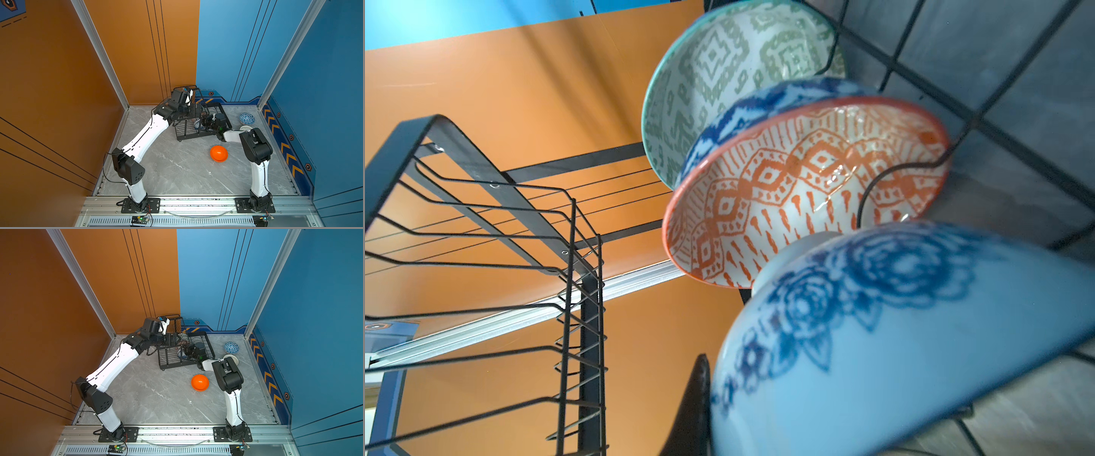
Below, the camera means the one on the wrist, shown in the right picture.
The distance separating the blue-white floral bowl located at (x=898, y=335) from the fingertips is 6.6 centimetres.
